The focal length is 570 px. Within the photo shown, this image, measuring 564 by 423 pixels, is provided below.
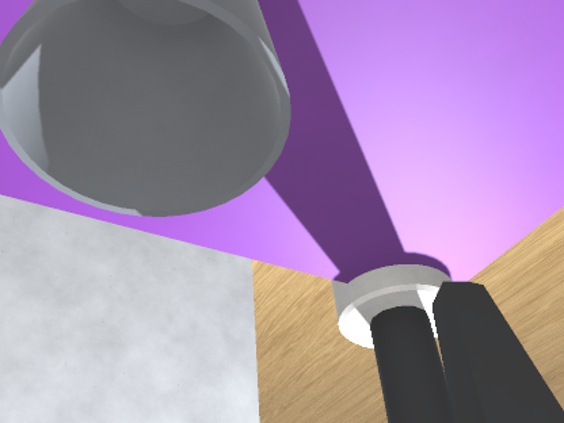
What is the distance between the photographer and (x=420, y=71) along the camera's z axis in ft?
0.937

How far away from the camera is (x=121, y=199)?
7.60 inches

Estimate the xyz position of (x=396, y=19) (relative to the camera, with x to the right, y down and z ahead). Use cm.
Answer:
(5.3, -8.9, 26.3)

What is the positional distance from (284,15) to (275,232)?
6.11 inches

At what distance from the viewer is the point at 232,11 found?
143mm

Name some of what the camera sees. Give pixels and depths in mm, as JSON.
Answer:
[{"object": "cup", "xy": [145, 65], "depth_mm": 233}]

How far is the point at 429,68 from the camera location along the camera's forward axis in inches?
11.21

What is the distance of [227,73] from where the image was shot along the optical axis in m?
0.220

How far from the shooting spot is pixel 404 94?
29.6 centimetres

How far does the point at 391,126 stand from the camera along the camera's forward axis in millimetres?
312

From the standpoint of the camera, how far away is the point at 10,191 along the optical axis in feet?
1.070

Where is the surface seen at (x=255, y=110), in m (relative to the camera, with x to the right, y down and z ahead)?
(-0.009, -0.035, 0.194)
